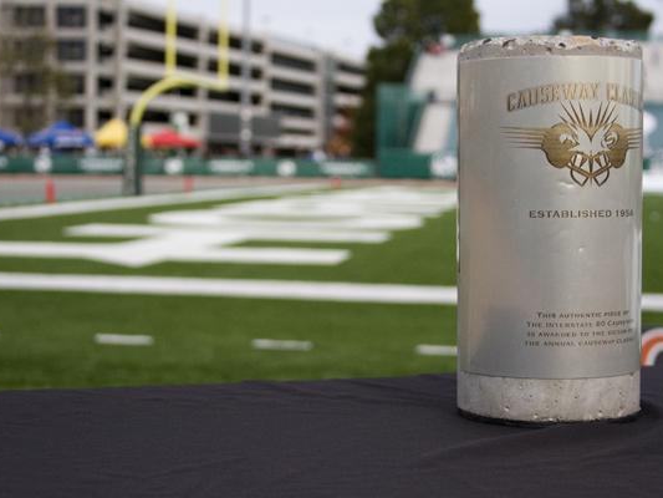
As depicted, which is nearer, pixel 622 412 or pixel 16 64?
pixel 622 412

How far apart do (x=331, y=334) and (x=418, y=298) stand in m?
1.98

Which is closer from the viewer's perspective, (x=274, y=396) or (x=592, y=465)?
(x=592, y=465)

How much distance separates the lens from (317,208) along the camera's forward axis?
2320 centimetres

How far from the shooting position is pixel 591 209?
5.82 ft

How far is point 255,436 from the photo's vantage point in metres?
1.70

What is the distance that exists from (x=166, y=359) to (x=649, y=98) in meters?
47.8

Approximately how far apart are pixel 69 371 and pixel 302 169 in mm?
39519

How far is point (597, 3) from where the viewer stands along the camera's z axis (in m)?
75.5

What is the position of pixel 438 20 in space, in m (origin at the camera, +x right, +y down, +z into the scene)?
(6.31, -13.47, 67.79)

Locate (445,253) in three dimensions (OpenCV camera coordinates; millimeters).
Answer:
(1356, 52, 13612)

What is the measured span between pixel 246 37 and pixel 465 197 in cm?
4468

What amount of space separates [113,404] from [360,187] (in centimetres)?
3621

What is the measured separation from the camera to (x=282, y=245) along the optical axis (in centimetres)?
1428

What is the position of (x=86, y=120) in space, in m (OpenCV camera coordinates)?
(-16.60, -8.72, 77.88)

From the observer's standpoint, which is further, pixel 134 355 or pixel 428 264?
pixel 428 264

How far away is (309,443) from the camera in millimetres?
1654

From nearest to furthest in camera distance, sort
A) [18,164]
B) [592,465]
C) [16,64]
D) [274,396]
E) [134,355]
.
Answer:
[592,465]
[274,396]
[134,355]
[18,164]
[16,64]

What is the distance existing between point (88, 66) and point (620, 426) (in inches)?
3068

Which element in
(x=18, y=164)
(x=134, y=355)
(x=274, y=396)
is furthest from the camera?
(x=18, y=164)

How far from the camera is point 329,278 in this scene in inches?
432

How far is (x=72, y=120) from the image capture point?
7800cm

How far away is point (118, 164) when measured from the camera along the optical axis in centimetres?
4559
